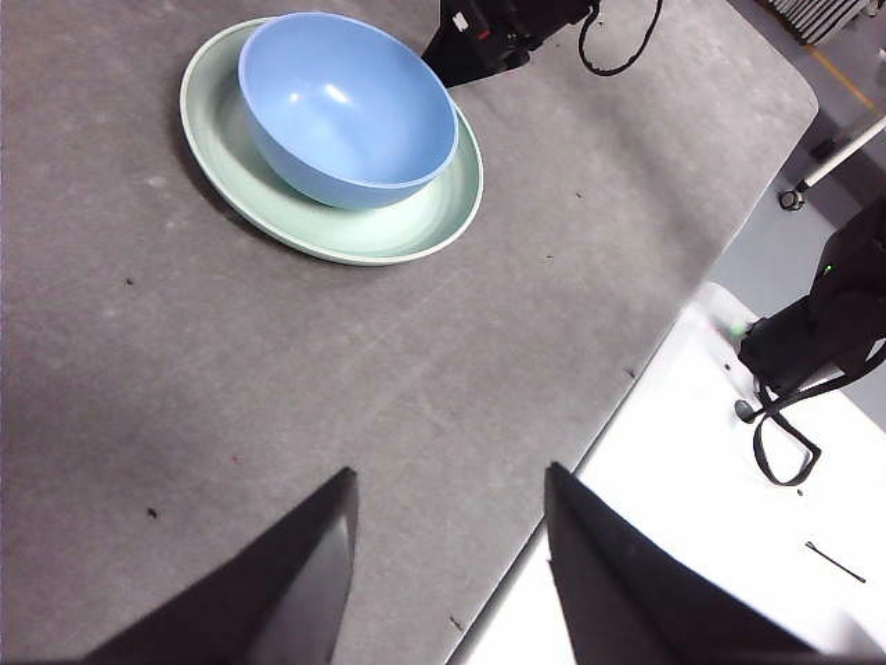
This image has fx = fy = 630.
the blue bowl at (352, 118) side-to-side offset relative to the gripper	7.3cm to the left
the green plate at (410, 229) horizontal side vs hand	Left
wrist-cam vertical offset from the gripper axis to the blue bowl at (352, 118)	5.7cm up
axial distance tip to the green plate at (410, 229)	32.3cm
gripper approach offset of the blue bowl at (352, 118)	37.0cm
